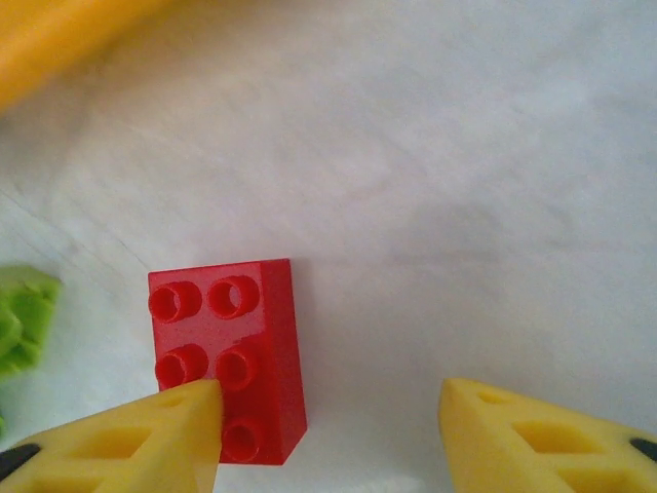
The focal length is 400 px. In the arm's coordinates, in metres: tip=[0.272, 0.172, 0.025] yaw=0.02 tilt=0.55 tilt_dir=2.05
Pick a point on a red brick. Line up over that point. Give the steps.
Red brick: at (226, 354)
Spot straight below the gripper: (344, 381)
Gap right in the image ≈ -0.022 m
Gap up in the image ≈ 0.011 m
Image right, in the arm's axes = (cos(yaw), sin(yaw)) = (cos(0.02), sin(0.02)) = (1.000, 0.020)
Image up, in the arm's axes = (-sin(yaw), cos(yaw)) = (-0.020, 1.000)
Move = gap right × image right + gap up × image up = -0.022 × (1.000, 0.020) + 0.011 × (-0.020, 1.000) = (-0.022, 0.011) m
Goal = tip + move = (0.272, 0.172) + (-0.022, 0.011) = (0.250, 0.183) m
Length of the move = √((-0.022)² + 0.011²) = 0.025 m
Lined up before moving (within 0.02 m)? 0.025 ≥ 0.02, so no
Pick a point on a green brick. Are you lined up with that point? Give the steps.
Green brick: at (21, 313)
Spot straight below the gripper: (344, 381)
Gap right in the image ≈ -0.100 m
Gap up in the image ≈ 0.017 m
Image right, in the arm's axes = (cos(yaw), sin(yaw)) = (cos(0.02), sin(0.02)) = (1.000, 0.020)
Image up, in the arm's axes = (-sin(yaw), cos(yaw)) = (-0.020, 1.000)
Move = gap right × image right + gap up × image up = -0.100 × (1.000, 0.020) + 0.017 × (-0.020, 1.000) = (-0.100, 0.015) m
Goal = tip + move = (0.272, 0.172) + (-0.100, 0.015) = (0.172, 0.187) m
Length of the move = √((-0.100)² + 0.015²) = 0.101 m
Lined up (within 0.02 m)? 0.101 ≥ 0.02, so no
